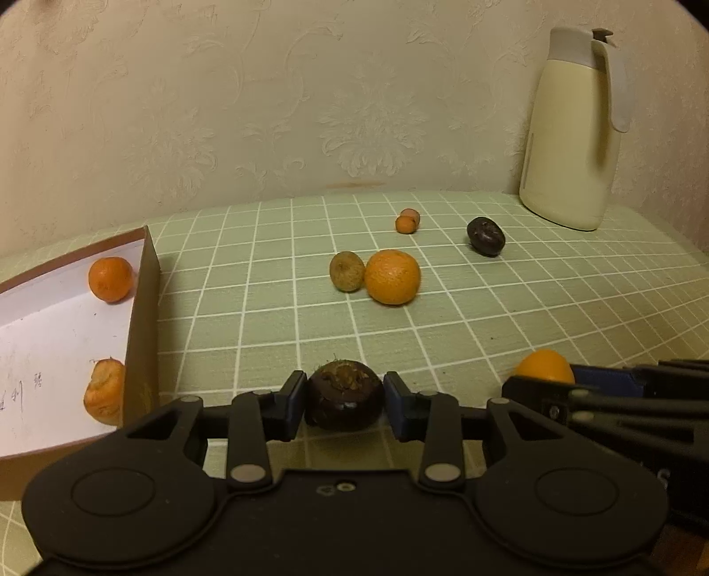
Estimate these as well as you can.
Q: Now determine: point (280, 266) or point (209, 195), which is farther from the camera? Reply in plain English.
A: I'd go with point (209, 195).
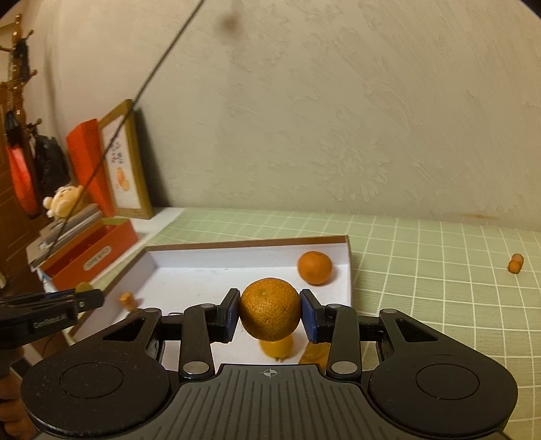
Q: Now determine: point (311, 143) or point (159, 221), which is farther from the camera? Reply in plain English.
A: I'd go with point (159, 221).
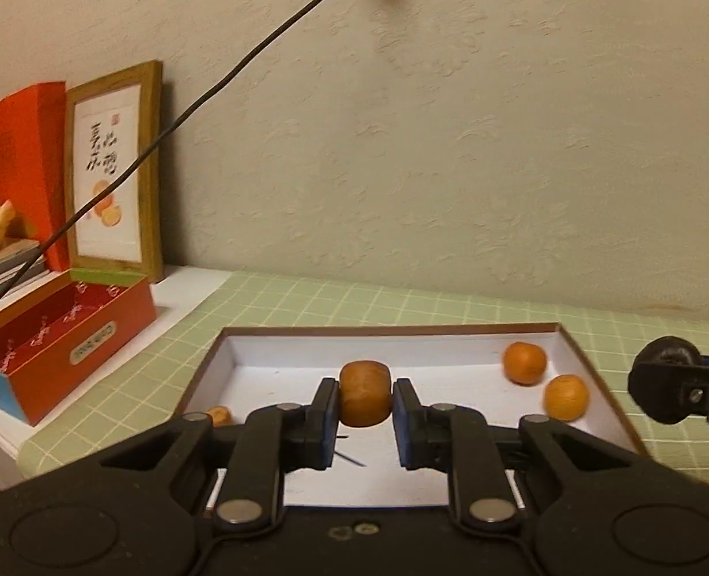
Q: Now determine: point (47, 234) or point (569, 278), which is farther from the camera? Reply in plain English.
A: I'd go with point (47, 234).
